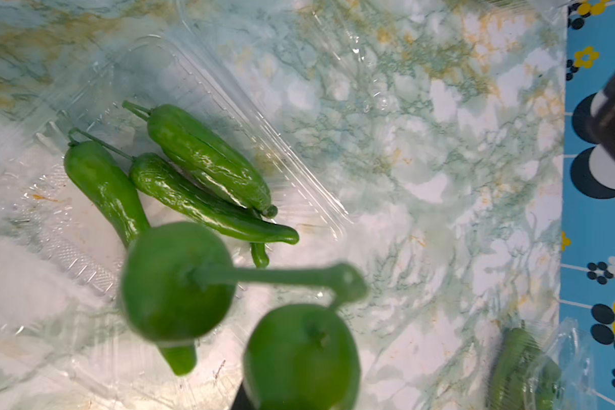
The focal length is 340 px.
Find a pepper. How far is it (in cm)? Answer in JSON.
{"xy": [187, 140], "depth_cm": 18.5}
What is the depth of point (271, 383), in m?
0.060
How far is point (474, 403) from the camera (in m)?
0.399
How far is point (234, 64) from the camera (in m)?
0.230
